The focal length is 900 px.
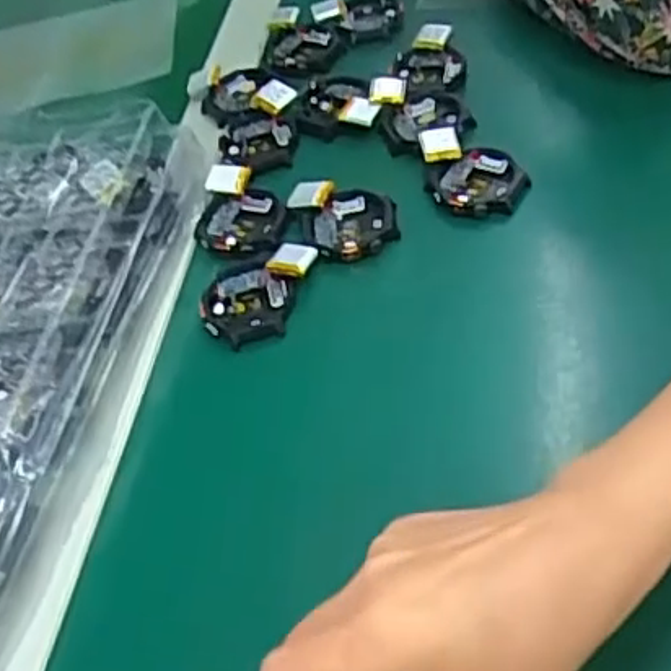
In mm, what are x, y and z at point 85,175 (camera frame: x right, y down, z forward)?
(-142, -92, 528)

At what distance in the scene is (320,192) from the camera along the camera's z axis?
1.688ft

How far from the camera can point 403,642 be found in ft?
0.878

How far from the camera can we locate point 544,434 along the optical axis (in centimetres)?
40.6

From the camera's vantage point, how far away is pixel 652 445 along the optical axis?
0.314 meters

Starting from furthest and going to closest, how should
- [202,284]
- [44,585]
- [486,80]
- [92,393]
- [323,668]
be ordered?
[486,80], [202,284], [92,393], [44,585], [323,668]

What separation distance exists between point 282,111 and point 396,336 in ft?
0.615

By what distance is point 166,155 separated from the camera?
534 millimetres

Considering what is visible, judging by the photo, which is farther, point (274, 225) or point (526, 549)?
point (274, 225)

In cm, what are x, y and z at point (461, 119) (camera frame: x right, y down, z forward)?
(7.5, -12.8, 53.1)

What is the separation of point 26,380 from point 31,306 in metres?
0.046

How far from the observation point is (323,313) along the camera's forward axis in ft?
1.558

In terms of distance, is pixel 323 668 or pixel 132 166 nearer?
pixel 323 668

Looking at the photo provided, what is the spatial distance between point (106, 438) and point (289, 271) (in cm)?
12.4

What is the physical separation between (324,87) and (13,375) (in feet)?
0.887

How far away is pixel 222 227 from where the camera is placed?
0.520m

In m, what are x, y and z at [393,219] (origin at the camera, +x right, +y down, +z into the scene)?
(0.033, -0.065, 0.503)

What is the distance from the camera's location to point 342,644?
10.70 inches

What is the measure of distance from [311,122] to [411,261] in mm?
136

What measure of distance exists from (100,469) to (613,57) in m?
0.386

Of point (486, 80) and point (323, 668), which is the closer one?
point (323, 668)

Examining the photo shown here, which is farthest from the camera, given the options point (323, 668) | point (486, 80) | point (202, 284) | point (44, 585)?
point (486, 80)

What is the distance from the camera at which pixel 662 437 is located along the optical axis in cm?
31.6
